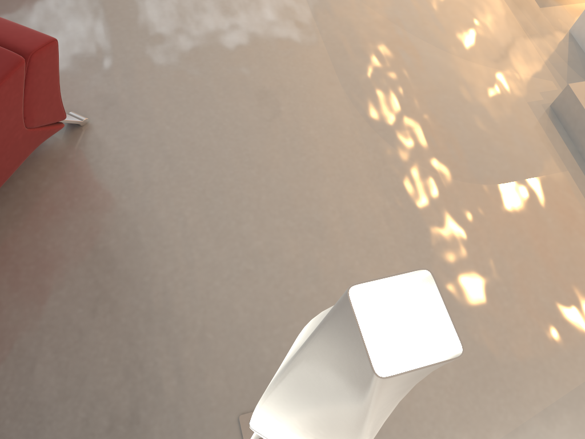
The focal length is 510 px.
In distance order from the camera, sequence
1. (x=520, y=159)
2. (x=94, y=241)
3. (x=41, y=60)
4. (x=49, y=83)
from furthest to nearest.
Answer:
(x=520, y=159) > (x=94, y=241) > (x=49, y=83) > (x=41, y=60)

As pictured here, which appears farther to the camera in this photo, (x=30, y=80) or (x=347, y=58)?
(x=347, y=58)

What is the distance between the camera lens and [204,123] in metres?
2.87

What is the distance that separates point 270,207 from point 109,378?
3.65 ft

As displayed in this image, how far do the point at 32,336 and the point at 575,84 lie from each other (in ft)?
10.7

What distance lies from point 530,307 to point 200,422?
1.69 metres

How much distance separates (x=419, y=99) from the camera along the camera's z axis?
313cm

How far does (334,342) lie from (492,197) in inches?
97.1

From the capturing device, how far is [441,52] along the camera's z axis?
11.0 feet

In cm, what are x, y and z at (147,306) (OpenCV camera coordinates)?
(-67, 40, 235)

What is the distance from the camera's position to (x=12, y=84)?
2.02 meters

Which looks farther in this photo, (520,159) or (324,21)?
(324,21)

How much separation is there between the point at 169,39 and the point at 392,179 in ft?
5.32

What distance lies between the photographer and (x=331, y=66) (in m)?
3.18

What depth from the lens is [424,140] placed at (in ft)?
9.78

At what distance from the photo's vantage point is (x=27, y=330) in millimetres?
2243

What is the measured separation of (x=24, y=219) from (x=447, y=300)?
212 centimetres

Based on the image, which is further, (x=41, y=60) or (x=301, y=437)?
(x=41, y=60)

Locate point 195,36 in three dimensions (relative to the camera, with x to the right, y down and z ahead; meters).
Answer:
(-0.61, -1.15, 3.17)

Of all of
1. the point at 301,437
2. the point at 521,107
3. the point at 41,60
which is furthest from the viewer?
the point at 521,107

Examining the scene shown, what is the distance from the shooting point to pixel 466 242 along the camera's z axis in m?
2.69

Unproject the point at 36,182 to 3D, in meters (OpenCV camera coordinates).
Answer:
(-1.30, -0.19, 2.59)

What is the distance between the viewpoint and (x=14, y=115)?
2.15m
